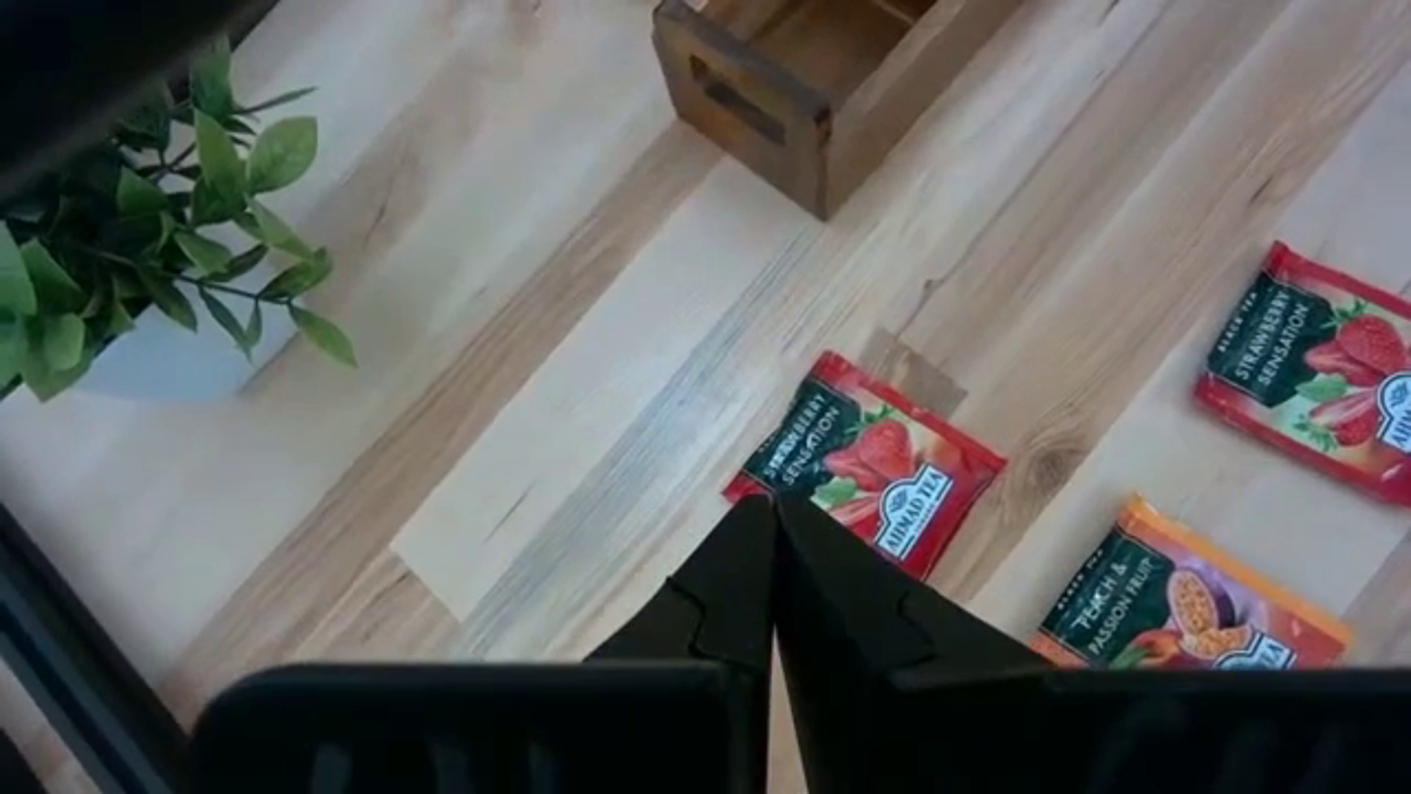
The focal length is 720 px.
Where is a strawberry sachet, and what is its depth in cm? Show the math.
Pixel: (860, 451)
Edge pixels: (781, 425), (953, 533)
Size in pixels = √((953 - 781)² + (533 - 425)²) = 203 px
Physical size ≈ 6.9 cm
Distance = focal length · physical size / size in pixels = 720 · 6.9 / 203 = 24.5 cm
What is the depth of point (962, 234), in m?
0.265
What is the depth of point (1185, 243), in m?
0.252
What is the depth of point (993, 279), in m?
0.260
